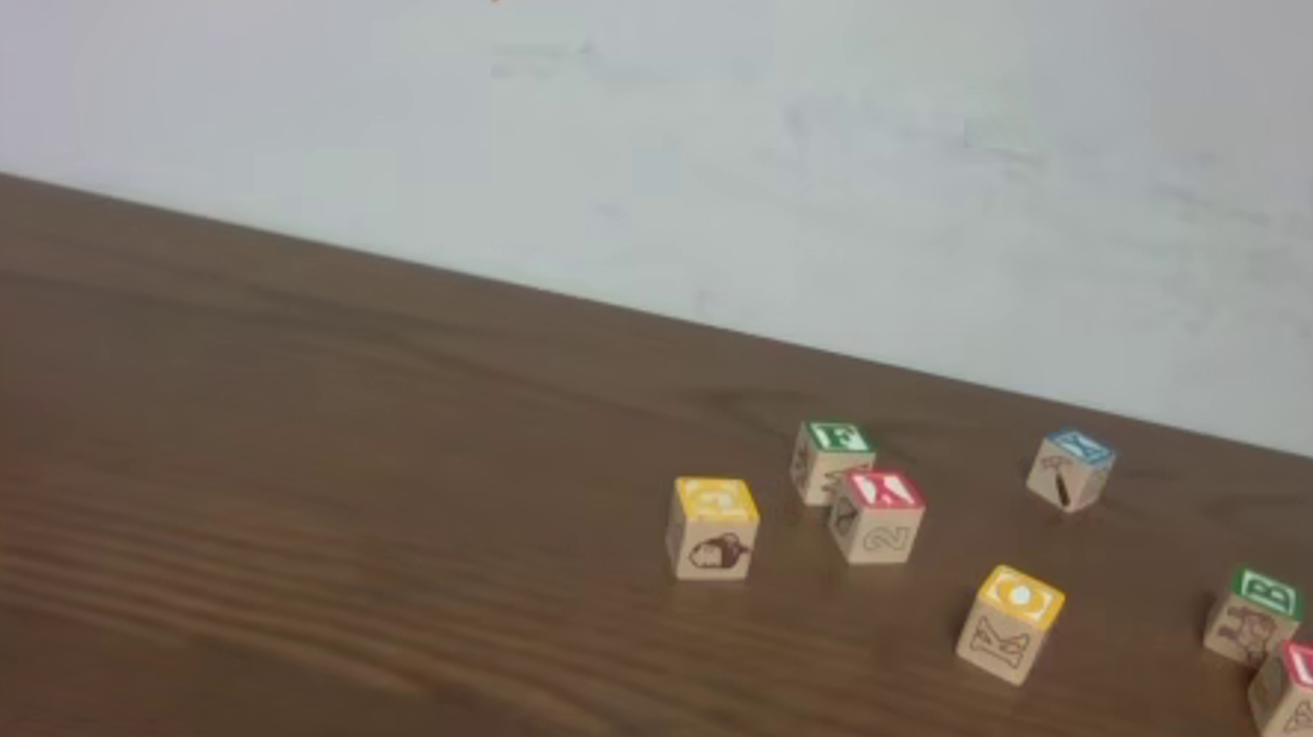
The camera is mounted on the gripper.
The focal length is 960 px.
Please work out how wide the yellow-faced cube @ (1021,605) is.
About 28 millimeters
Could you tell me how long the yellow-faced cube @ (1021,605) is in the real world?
About 41 millimeters
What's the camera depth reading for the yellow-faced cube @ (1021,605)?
About 371 millimeters
